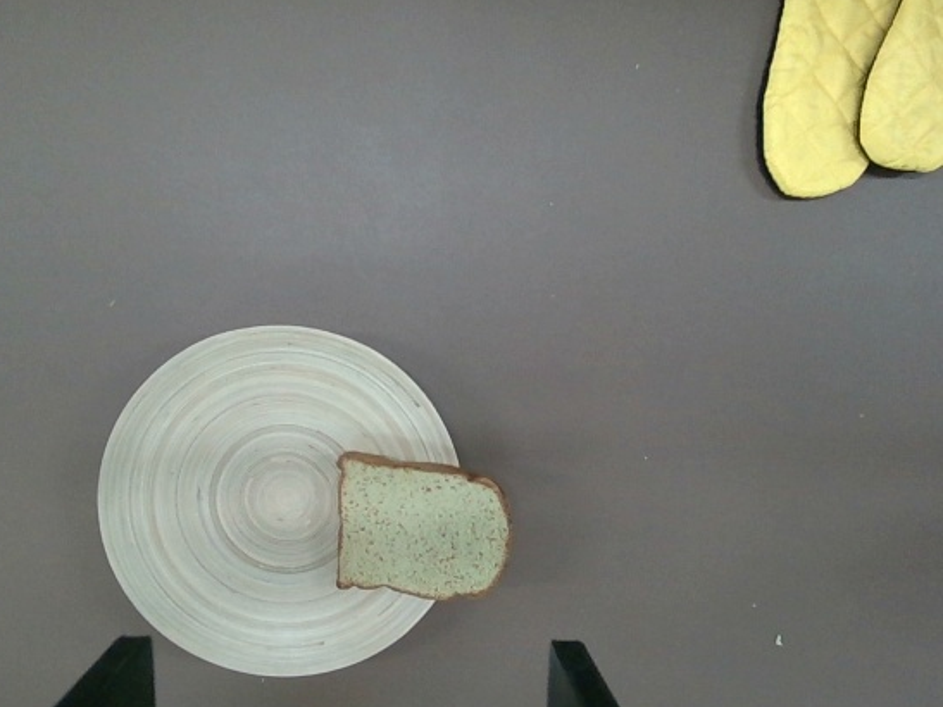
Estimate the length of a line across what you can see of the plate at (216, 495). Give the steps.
Real size ≈ 29.7 cm
Opposite edges: (243, 672), (301, 328)
Apparent size = √((301 - 243)² + (672 - 328)²) = 349 px
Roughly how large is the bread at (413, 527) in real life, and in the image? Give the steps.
Real size ≈ 13.7 cm
Opposite edges: (341, 518), (509, 540)
Apparent size = √((509 - 341)² + (540 - 518)²) = 169 px
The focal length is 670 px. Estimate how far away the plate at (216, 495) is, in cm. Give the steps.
Distance from the camera = focal length · real size / apparent size = 670 · 29.7 / 349 = 57.0 cm
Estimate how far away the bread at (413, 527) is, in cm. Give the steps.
Distance from the camera = focal length · real size / apparent size = 670 · 13.7 / 169 = 54.3 cm
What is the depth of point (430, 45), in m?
0.53
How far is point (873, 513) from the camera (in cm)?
60.4
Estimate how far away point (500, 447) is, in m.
0.58
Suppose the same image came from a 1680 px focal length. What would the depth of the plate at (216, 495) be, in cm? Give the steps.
Distance from the camera = focal length · real size / apparent size = 1680 · 29.7 / 349 = 143.0 cm
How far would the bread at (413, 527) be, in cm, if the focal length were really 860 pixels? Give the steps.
Distance from the camera = focal length · real size / apparent size = 860 · 13.7 / 169 = 69.7 cm
